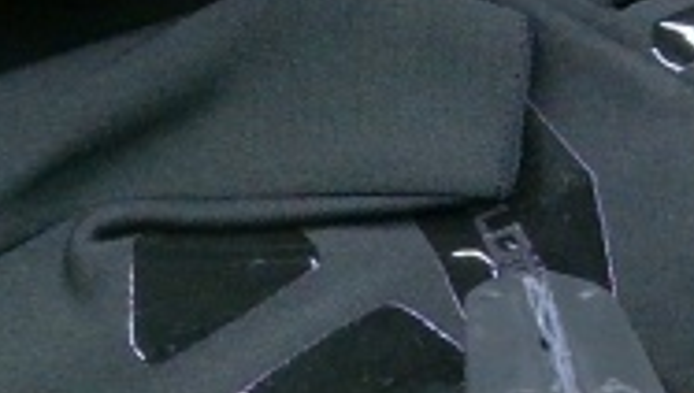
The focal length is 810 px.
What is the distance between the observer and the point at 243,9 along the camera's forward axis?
18.2cm

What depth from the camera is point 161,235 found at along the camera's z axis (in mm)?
166

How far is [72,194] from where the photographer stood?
17.5 cm

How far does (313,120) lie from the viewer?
172 mm

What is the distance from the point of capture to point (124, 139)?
0.580ft

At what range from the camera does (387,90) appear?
17.2 centimetres

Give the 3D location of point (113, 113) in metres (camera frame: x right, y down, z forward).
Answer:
(-0.047, -0.016, 0.176)

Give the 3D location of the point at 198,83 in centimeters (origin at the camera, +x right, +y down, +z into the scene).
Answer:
(-3.0, -2.3, 17.8)

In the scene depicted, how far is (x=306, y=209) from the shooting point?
0.16m

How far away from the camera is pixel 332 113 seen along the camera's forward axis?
17.3 centimetres

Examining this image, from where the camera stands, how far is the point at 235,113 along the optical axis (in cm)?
17.7

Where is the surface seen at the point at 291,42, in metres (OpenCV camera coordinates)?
(-0.011, -0.032, 0.180)
